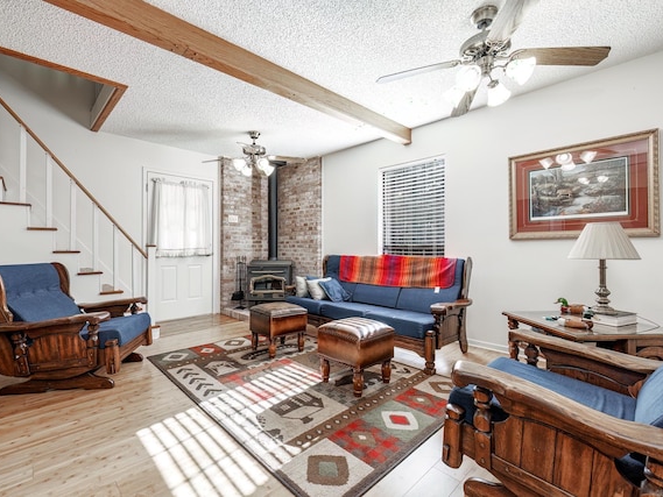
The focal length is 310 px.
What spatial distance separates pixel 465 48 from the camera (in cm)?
205

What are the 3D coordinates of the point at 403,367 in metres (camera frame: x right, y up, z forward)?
(0.69, -1.15, 3.05)

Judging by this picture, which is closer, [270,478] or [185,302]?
[270,478]

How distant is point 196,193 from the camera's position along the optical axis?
17.0ft

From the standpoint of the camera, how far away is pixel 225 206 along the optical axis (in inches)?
219

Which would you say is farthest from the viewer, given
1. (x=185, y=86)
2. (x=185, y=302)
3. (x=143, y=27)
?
(x=185, y=302)

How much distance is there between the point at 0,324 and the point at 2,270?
0.58 metres

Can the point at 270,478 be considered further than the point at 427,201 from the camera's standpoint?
No

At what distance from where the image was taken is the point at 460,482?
1592 mm

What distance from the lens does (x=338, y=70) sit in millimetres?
2883

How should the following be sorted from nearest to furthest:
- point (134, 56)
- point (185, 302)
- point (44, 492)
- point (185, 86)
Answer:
point (44, 492), point (134, 56), point (185, 86), point (185, 302)

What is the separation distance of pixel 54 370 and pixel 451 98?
3.60m

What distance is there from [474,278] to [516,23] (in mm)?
2709

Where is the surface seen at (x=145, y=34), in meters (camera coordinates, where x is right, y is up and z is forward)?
(-1.25, 1.44, 2.04)

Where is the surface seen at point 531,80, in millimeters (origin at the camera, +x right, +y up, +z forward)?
(1947, 1639, 3132)

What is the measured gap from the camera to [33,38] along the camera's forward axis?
91.5 inches

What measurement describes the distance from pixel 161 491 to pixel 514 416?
1.61 meters

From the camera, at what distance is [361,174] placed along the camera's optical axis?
496 centimetres

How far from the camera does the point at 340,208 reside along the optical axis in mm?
5237

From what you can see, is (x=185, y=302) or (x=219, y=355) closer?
(x=219, y=355)

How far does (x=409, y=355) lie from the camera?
3429 millimetres

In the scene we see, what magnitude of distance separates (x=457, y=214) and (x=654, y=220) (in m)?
1.66

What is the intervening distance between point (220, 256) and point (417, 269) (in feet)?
11.4
